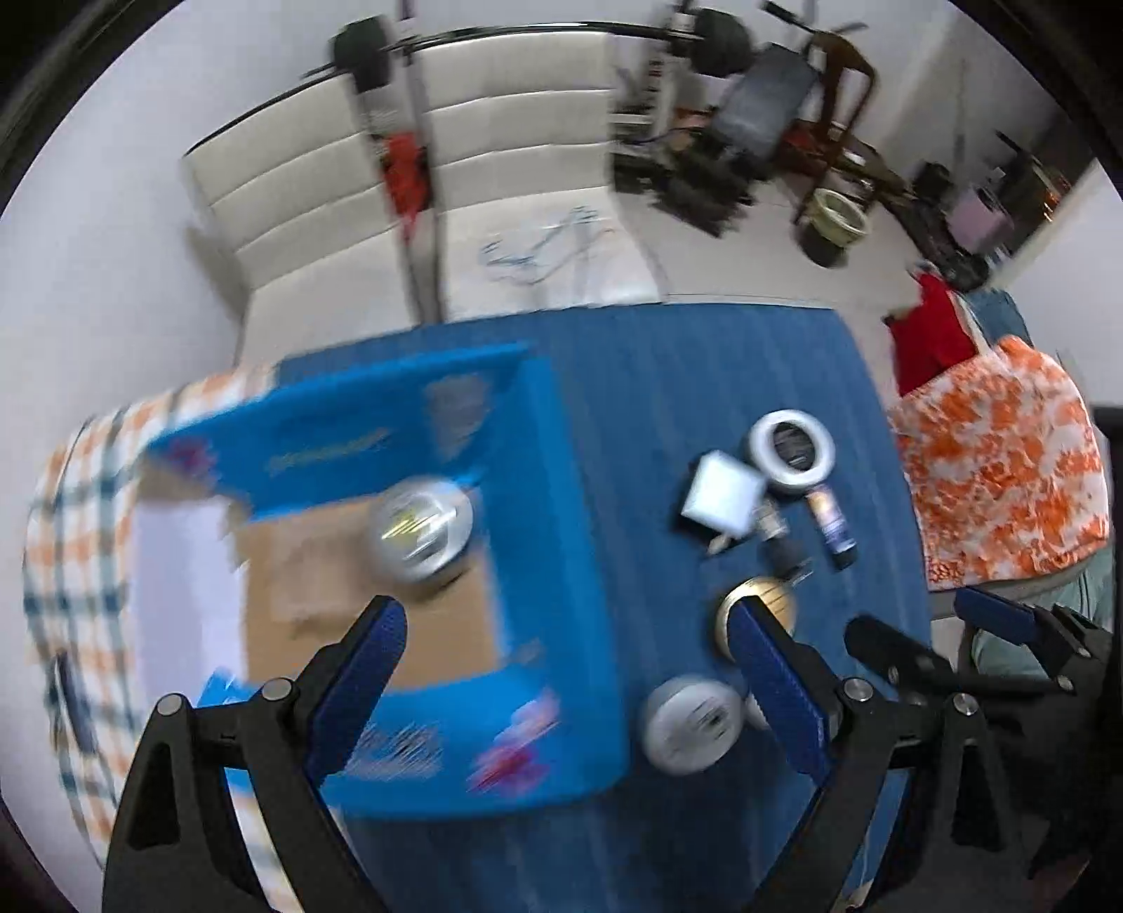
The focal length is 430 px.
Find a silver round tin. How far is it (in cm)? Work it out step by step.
Position in the image: (420, 529)
Edges: (411, 585), (430, 477)
Apparent size = √((430 − 411)² + (585 − 477)²) = 110 px
Physical size ≈ 7.5 cm
Distance from the camera = focal length × physical size / apparent size = 430 × 7.5 / 110 = 29.3 cm
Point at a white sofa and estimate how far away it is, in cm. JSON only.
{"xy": [492, 141], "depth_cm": 70.2}
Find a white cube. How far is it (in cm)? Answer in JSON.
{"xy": [723, 503], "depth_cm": 32.0}
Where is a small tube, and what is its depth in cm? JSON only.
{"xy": [832, 524], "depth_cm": 34.1}
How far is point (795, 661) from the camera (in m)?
0.081
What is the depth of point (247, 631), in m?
0.292
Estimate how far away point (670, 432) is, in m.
0.363
